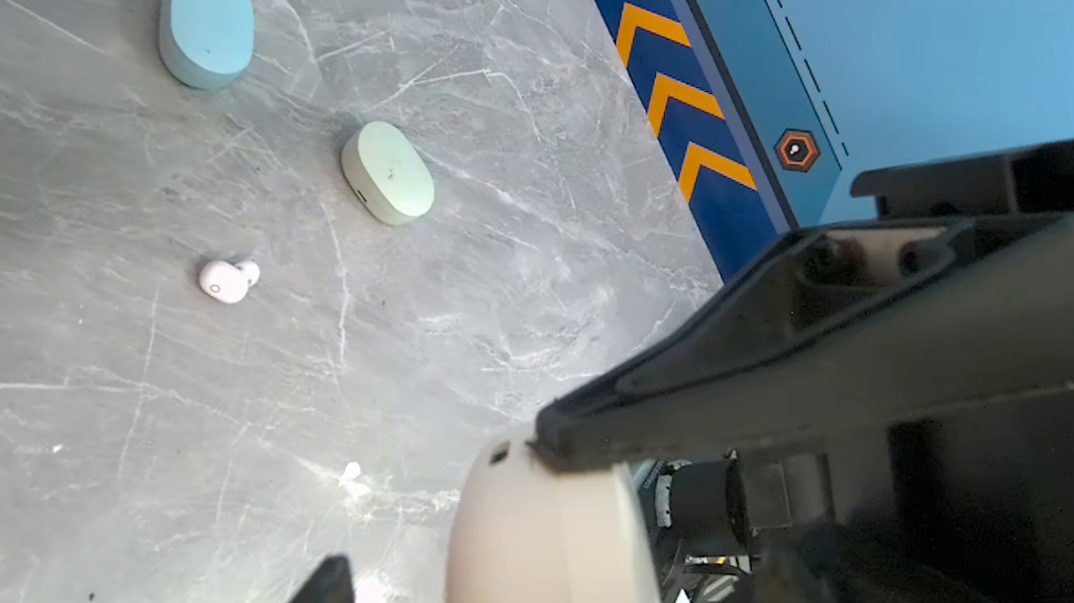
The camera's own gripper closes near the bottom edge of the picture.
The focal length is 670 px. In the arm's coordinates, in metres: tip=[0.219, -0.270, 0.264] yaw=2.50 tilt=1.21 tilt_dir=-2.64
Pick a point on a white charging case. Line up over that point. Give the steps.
White charging case: pixel (387, 174)
Going straight down, the gripper lands at: (563, 586)
Offset right in the image ≈ 0.088 m (measured in the arm's xy plane; from this camera angle, the point appears left of the landing spot)
Offset up in the image ≈ 0.211 m
Image right, in the arm's axes = (cos(yaw), sin(yaw)) = (cos(2.50), sin(2.50)) = (-0.801, 0.598)
Image up, in the arm's axes = (-sin(yaw), cos(yaw)) = (-0.598, -0.801)
Move = offset right × image right + offset up × image up = 0.088 × (-0.801, 0.598) + 0.211 × (-0.598, -0.801) = (-0.197, -0.116) m
Target = tip + move = (0.219, -0.270) + (-0.197, -0.116) = (0.022, -0.386) m
Length of the move = √((-0.197)² + (-0.116)²) = 0.229 m
Lined up before the move (within 0.02 m)? 0.229 ≥ 0.02, so no
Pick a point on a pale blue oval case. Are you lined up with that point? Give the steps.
Pale blue oval case: pixel (209, 5)
Going straight down, the gripper lands at: (563, 586)
Offset right in the image ≈ -0.024 m
Offset up in the image ≈ 0.251 m
Image right, in the arm's axes = (cos(yaw), sin(yaw)) = (cos(2.50), sin(2.50)) = (-0.801, 0.598)
Image up, in the arm's axes = (-sin(yaw), cos(yaw)) = (-0.598, -0.801)
Move = offset right × image right + offset up × image up = -0.024 × (-0.801, 0.598) + 0.251 × (-0.598, -0.801) = (-0.131, -0.215) m
Target = tip + move = (0.219, -0.270) + (-0.131, -0.215) = (0.088, -0.485) m
Length of the move = √((-0.131)² + (-0.215)²) = 0.252 m
Lined up (within 0.02 m)? 0.252 ≥ 0.02, so no
